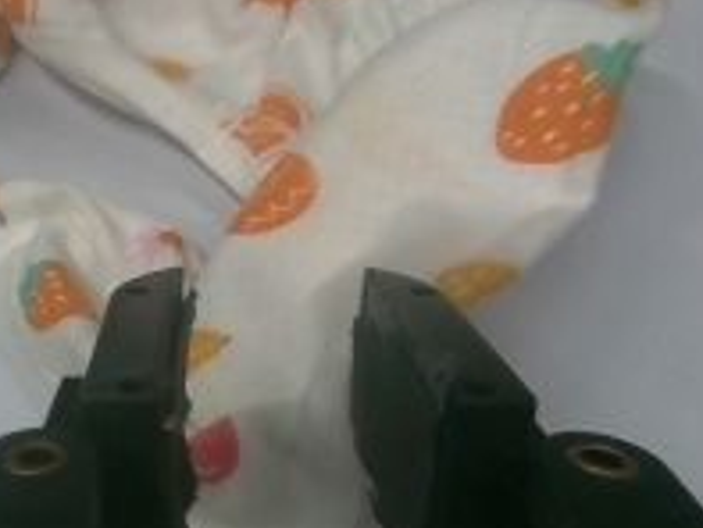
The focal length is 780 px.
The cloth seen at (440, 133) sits 0.167 m from the camera.
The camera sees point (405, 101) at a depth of 0.173 m.
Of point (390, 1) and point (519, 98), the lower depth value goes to point (519, 98).
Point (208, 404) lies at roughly 0.139 m from the camera.
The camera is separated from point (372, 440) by 0.100 m.
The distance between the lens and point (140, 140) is 0.227 m.
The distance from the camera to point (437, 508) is 0.080 m.
